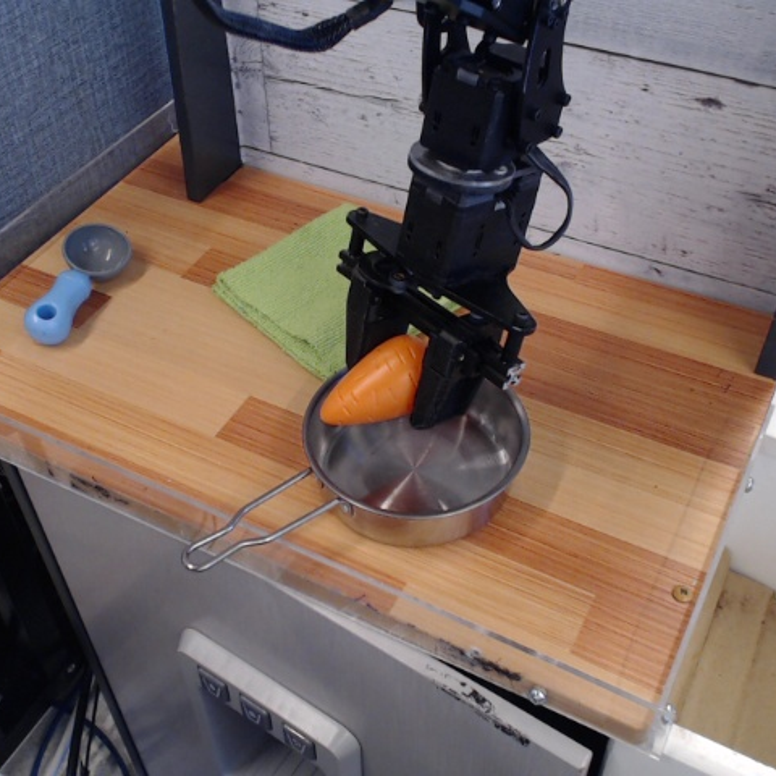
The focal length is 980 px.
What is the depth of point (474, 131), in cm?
34.8
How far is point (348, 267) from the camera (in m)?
0.43
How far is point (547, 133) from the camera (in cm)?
36.8
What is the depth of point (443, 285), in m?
0.38
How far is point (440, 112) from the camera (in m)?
0.35
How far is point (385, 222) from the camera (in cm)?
41.6
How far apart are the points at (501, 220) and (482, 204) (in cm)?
1.7
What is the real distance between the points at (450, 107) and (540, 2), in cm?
4.9
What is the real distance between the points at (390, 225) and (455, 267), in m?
0.05
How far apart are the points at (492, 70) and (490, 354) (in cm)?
10.4
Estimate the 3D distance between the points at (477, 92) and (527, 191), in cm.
5.4
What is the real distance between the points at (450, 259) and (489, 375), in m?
0.05
